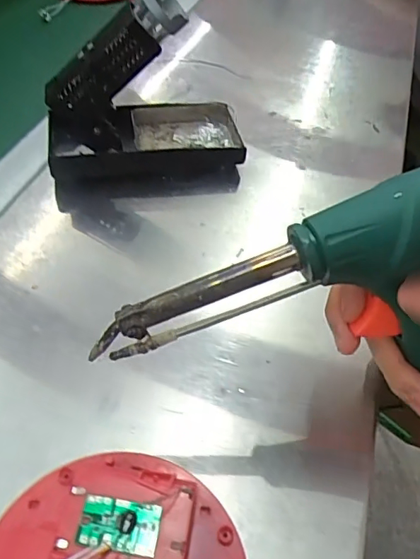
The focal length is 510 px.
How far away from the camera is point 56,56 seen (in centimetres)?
72.5

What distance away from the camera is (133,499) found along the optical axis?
24.2 cm

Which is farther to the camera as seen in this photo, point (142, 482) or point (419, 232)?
point (142, 482)

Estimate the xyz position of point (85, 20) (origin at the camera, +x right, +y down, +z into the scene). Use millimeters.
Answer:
(-181, -377, 729)

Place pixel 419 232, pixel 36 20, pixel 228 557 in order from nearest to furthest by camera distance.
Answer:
pixel 419 232 < pixel 228 557 < pixel 36 20

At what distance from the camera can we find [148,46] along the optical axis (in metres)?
0.38

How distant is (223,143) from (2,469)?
31.5cm

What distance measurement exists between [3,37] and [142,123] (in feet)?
1.23

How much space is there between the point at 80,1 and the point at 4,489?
2.383 ft

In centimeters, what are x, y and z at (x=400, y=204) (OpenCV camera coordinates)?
(8.0, -3.1, 21.4)

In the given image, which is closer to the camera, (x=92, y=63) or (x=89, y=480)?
(x=89, y=480)

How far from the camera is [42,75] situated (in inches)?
29.68

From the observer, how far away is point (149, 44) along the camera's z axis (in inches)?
14.94

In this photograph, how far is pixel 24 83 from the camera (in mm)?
766

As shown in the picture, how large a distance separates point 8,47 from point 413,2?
2.562 ft

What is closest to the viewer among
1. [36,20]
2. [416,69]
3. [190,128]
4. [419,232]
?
[419,232]

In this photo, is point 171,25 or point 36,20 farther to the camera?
point 36,20

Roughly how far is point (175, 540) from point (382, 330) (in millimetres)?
139

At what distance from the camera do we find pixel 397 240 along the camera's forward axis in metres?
0.21

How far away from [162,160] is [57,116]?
0.318ft

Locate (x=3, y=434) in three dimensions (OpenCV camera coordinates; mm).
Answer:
(-112, 84, 277)

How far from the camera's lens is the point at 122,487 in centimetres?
24.6

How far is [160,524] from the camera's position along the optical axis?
23.3 cm
